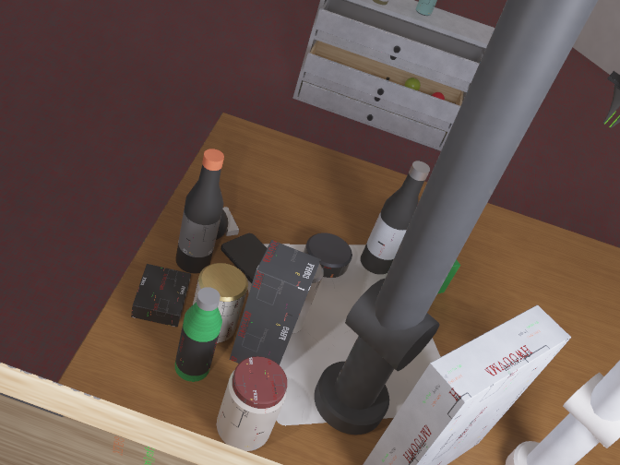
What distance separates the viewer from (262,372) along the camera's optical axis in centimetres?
86.1

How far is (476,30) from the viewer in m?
2.676

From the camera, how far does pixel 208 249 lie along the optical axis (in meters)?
1.085

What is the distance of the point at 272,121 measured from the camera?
279.2 centimetres

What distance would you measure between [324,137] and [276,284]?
1.979 meters

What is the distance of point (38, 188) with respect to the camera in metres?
2.173

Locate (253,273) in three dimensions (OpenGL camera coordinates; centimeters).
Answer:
(-9.7, -7.0, -113.8)

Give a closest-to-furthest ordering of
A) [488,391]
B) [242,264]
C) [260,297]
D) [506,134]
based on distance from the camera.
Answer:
[506,134]
[488,391]
[260,297]
[242,264]

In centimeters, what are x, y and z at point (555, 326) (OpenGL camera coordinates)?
(30.5, -11.7, -84.9)

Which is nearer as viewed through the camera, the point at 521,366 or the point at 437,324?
the point at 521,366

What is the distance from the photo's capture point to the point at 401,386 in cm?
106.1

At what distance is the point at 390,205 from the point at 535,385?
0.384 m

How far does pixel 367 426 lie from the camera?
3.155ft

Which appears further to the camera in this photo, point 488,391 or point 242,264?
point 242,264

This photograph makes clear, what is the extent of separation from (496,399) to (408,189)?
0.395 meters

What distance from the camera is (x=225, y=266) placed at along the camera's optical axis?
0.995 meters

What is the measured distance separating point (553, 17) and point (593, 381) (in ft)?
1.713
